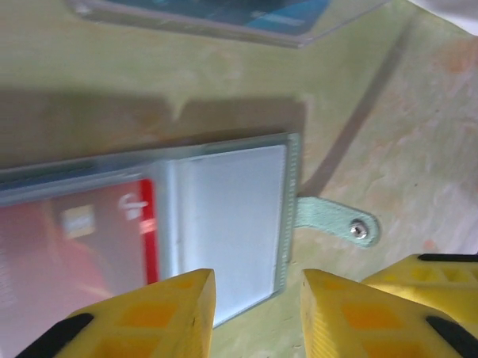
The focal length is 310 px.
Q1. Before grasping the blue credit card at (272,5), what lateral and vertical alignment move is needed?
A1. right 0 centimeters and up 7 centimeters

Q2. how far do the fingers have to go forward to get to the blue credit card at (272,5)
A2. approximately 7 centimeters

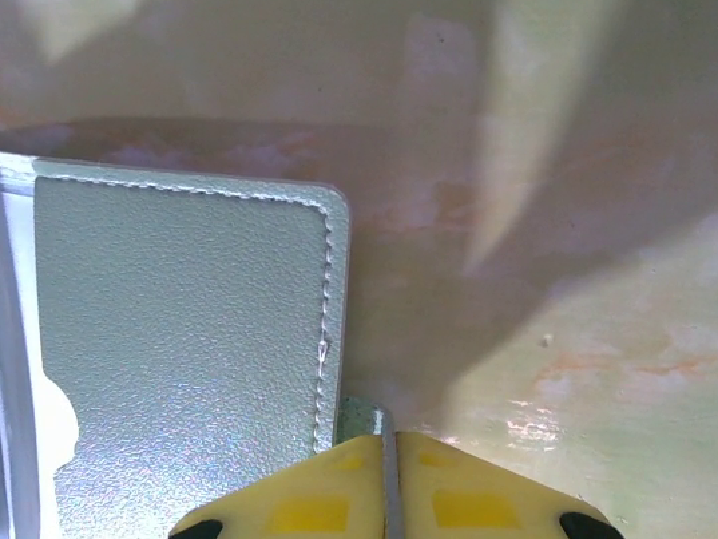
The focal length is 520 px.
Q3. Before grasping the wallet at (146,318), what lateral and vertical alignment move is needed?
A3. left 4 centimeters and up 2 centimeters

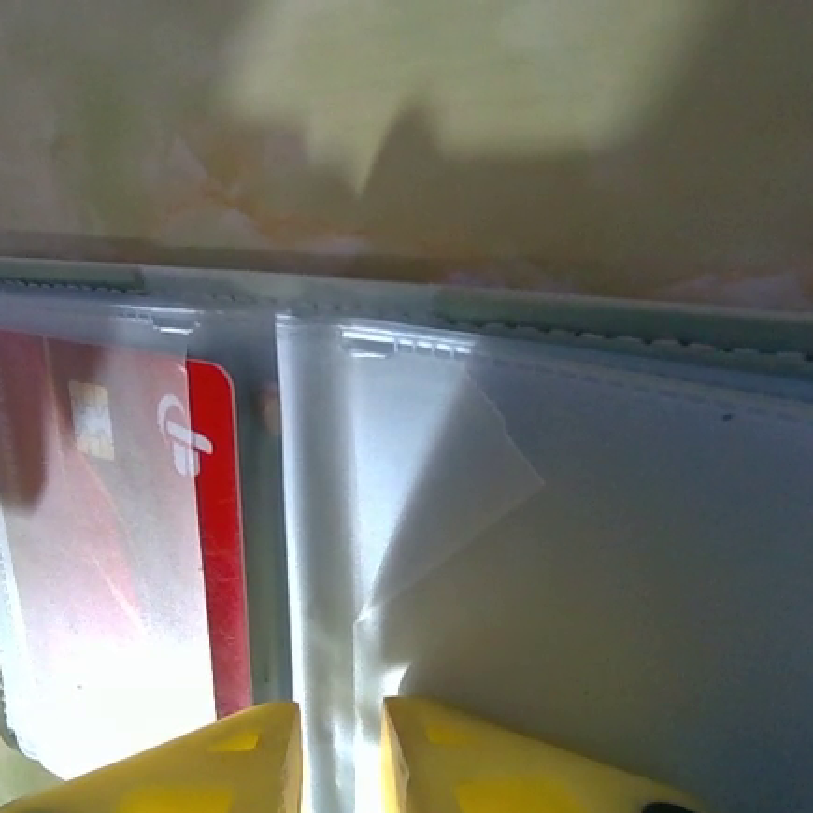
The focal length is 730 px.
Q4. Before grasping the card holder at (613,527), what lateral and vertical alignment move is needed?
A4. right 3 centimeters and up 4 centimeters

